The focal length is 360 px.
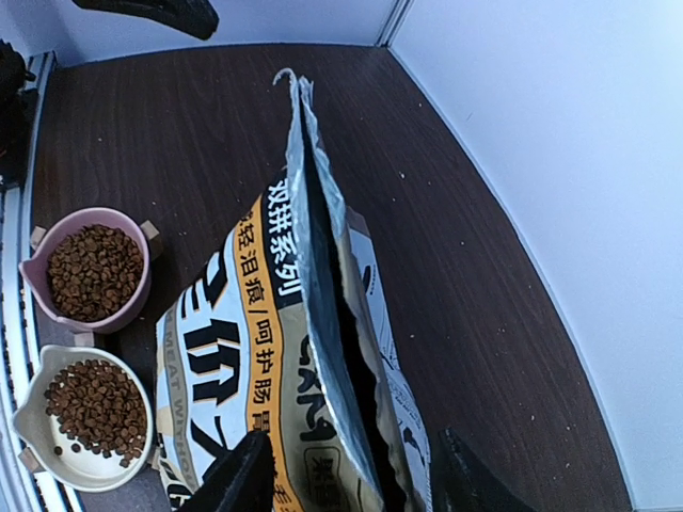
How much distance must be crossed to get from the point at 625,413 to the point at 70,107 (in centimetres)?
103.4

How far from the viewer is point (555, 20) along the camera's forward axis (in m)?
0.429

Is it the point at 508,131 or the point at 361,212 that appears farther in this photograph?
the point at 508,131

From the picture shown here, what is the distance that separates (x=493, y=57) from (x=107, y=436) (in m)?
0.768

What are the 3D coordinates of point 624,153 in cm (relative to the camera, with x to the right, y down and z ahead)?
(40.6, -14.7, 40.7)

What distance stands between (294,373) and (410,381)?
0.307 meters

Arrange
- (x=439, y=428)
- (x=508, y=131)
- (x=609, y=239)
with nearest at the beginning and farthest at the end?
(x=439, y=428), (x=609, y=239), (x=508, y=131)

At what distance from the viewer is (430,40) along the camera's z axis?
2.175 ft

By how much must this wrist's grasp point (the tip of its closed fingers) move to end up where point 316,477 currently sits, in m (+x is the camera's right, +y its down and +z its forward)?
(-0.012, 0.022, 0.015)

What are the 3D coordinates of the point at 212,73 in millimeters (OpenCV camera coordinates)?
(-222, -299, 522)

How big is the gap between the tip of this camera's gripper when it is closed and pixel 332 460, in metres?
0.021

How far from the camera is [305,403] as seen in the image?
0.385 feet

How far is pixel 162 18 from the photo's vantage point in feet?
0.362

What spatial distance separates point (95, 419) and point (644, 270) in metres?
0.697

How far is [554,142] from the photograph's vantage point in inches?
19.92

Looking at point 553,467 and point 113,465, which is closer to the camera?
point 113,465

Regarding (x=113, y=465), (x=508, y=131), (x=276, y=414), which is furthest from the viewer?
(x=508, y=131)

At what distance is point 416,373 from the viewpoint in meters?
0.407

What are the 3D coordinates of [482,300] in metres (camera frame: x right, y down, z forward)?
(0.194, 0.067, 0.491)

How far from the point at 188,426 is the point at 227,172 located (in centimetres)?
35.6

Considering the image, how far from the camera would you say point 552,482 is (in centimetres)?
39.0

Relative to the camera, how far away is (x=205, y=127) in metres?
0.466

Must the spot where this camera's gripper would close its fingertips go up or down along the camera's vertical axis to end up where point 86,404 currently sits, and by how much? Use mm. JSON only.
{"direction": "down", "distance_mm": 77}

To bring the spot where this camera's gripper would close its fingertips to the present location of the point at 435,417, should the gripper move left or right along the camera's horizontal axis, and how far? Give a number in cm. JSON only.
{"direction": "right", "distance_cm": 10.3}

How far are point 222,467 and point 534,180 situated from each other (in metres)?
0.627

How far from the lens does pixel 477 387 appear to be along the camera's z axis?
424mm

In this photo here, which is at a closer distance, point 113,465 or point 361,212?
point 113,465
